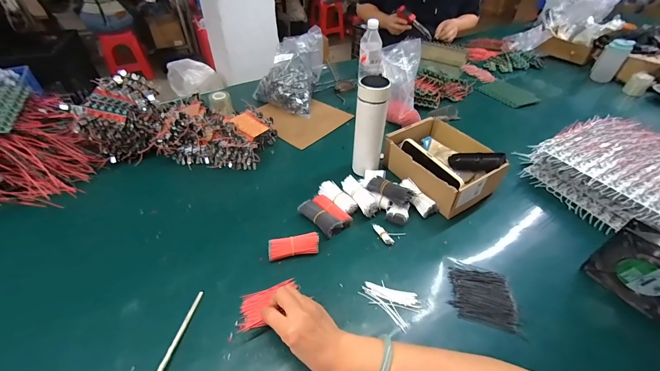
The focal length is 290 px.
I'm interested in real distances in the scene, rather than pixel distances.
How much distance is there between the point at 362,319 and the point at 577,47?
153.4 cm

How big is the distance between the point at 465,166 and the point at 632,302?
34.6cm

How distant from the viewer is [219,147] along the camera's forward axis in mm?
681

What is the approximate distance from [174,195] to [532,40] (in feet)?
5.356

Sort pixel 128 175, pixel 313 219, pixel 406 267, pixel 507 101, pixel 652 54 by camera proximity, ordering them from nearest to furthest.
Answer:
pixel 406 267, pixel 313 219, pixel 128 175, pixel 507 101, pixel 652 54

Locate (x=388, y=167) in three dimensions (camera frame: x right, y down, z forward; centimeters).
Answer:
(14.4, -4.3, 72.2)

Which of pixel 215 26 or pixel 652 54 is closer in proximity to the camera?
pixel 652 54

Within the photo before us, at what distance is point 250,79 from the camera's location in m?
1.966

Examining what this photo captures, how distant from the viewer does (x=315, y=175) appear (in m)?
0.716

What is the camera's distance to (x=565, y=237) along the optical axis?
0.573 meters

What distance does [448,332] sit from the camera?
0.455 m

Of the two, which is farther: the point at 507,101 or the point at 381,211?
the point at 507,101

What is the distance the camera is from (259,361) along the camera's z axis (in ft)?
1.363

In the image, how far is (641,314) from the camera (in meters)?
0.465

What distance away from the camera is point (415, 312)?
18.44 inches

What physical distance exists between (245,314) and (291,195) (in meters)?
0.274

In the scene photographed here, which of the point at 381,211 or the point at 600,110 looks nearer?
the point at 381,211

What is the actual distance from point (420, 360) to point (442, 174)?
346 millimetres

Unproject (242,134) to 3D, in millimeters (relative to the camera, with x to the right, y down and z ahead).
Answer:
(-209, -121, 699)

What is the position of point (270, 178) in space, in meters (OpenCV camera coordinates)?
(-0.144, -0.018, 0.705)

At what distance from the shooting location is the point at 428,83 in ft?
3.032

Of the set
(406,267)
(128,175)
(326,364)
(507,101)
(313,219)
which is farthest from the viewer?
(507,101)

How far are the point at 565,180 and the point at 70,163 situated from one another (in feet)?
3.629
